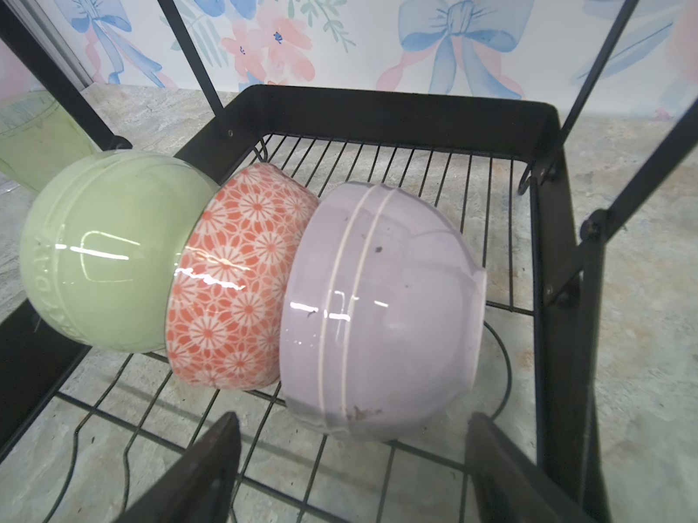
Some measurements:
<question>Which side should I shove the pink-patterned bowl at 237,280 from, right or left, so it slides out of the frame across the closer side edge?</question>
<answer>right</answer>
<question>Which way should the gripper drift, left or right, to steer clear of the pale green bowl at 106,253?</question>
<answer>right</answer>
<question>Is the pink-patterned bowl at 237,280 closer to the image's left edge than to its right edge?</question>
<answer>yes</answer>
